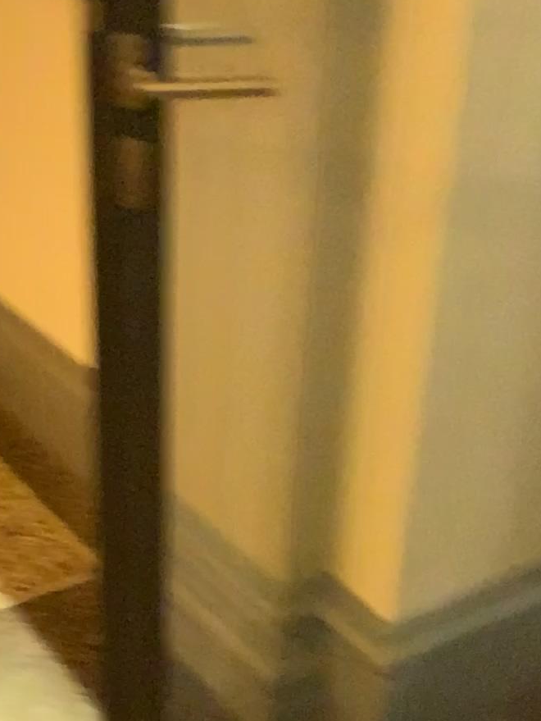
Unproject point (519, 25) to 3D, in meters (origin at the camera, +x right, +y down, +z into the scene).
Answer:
(0.29, -0.39, 1.61)

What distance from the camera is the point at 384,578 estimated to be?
1886mm

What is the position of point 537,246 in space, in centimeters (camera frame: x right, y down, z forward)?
(36, -15, 179)

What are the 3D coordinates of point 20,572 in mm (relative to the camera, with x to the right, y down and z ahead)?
(-457, 387, 2340)

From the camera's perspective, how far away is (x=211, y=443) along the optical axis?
2.06 meters

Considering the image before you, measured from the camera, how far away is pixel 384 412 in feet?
5.91

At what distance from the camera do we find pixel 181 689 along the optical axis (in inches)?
76.0

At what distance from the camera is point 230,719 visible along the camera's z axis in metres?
1.90

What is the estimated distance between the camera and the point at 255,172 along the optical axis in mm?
1835

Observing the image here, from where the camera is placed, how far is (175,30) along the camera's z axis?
1.34m

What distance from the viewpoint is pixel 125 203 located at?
1407mm

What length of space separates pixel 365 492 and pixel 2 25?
1353 mm

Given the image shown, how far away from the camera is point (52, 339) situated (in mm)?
2691
